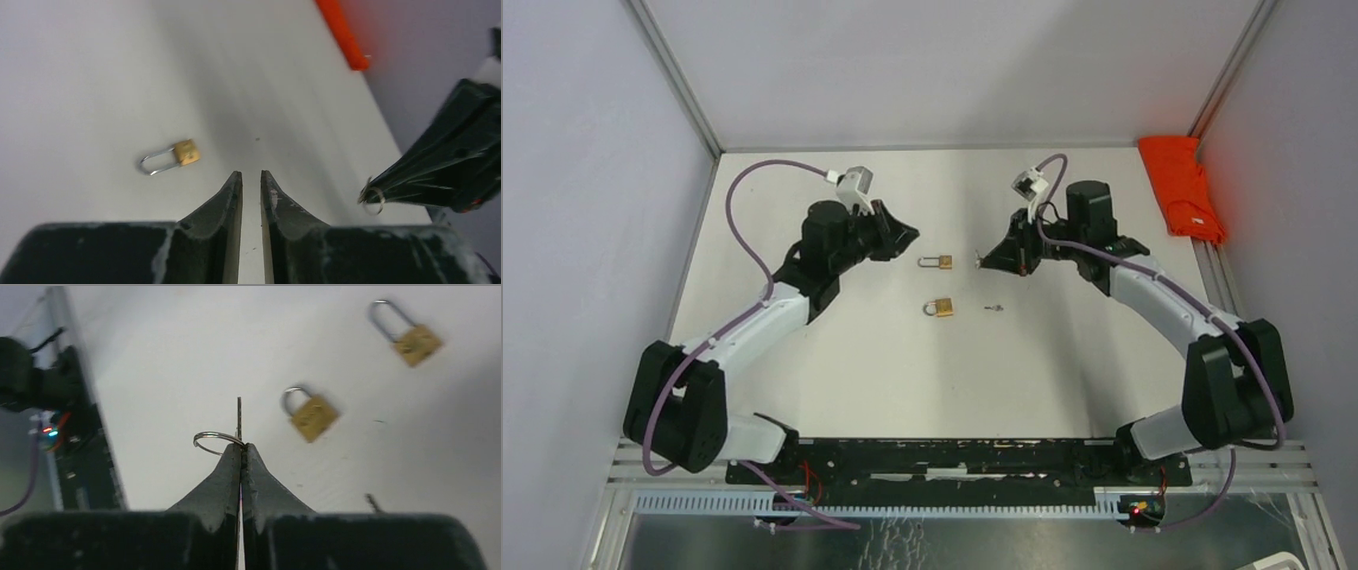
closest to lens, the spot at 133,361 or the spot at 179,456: spot at 179,456
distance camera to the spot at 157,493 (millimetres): 416
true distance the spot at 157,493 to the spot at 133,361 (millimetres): 201
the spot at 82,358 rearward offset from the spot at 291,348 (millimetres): 207
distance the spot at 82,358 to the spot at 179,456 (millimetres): 296
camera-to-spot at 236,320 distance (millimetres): 407
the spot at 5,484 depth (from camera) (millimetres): 603
